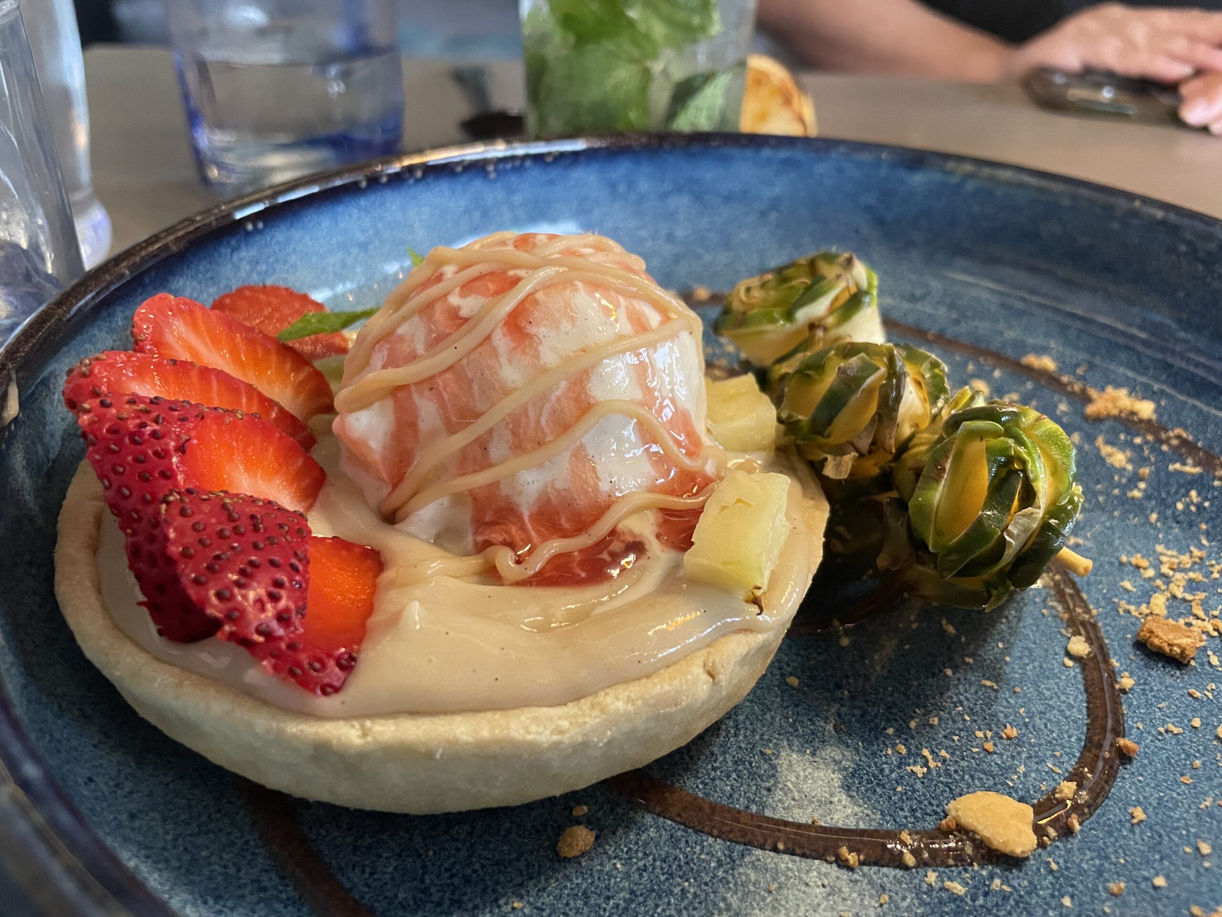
Operator: Quick question, how long is the cream filling at pixel 483,621? No need to be exact. Tell me briefly.
Robot: I'd say 8 centimetres.
Operator: From where this photo was taken, how far away is the golden pastry crust at pixel 409,740? No need to be exact. Tell me briefly.
Robot: About 16 centimetres.
Operator: Find the true width of the pineapple chunk at pixel 741,533. No need to be exact. Tell me briefly.
Robot: Close to 1 centimetre.
